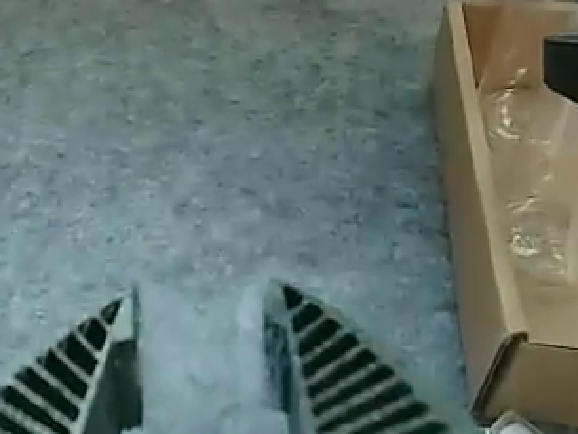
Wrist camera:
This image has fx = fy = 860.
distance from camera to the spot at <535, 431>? Estimated at 242 millimetres.
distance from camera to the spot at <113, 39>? Estimated at 359 millimetres.
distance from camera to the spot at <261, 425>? Estimated at 248 millimetres.
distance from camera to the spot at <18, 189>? Estimated at 298 millimetres.
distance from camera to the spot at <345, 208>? Estimated at 306 millimetres.
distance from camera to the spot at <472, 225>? Estimated at 267 millimetres.
